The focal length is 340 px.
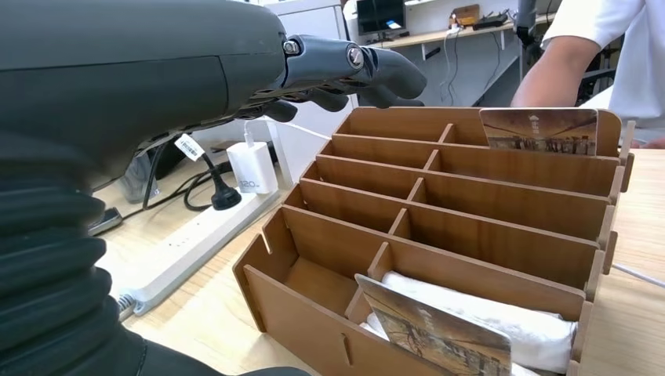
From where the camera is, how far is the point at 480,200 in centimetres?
20.1

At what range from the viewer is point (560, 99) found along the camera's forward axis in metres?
0.535

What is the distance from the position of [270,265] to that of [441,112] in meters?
0.168

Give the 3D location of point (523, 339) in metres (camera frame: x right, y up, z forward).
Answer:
(0.081, -0.064, 0.144)

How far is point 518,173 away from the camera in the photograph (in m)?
0.204

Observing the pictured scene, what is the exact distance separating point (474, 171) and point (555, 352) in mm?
114

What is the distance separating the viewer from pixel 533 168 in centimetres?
19.6

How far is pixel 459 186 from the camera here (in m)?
0.206

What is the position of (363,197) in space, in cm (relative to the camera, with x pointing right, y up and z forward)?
(2.0, -0.4, 22.6)

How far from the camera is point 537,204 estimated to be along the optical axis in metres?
0.181

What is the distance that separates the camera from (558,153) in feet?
0.610

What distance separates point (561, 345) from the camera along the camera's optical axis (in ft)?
0.449

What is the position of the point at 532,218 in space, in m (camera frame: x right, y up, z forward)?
(0.111, -0.015, 0.187)

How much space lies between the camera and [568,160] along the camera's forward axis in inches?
7.23

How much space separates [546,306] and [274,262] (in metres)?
0.177
